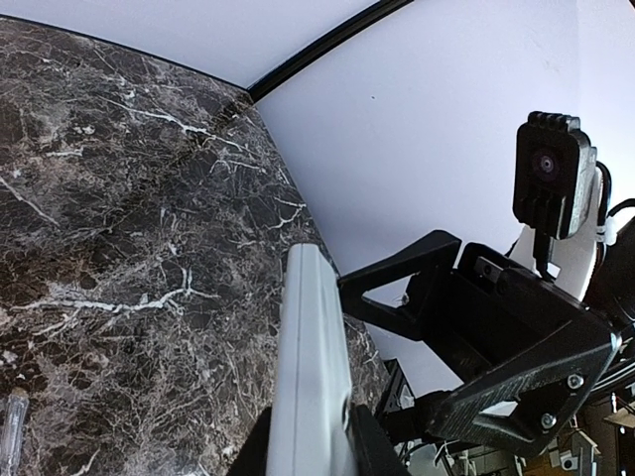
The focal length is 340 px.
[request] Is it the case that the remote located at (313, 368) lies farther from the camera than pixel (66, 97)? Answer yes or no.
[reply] no
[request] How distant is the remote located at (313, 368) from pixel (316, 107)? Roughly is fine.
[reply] Best guess: 0.74 m.
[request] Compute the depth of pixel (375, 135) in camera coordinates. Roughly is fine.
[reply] The depth is 0.70 m.
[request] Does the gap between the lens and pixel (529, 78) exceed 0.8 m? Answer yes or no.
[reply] no
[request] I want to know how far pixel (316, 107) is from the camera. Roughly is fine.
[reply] Looks like 0.75 m.
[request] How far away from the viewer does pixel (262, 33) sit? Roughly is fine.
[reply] Approximately 0.59 m.
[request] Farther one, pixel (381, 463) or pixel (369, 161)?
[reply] That's pixel (369, 161).
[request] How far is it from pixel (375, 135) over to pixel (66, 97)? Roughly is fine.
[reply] Roughly 0.59 m.
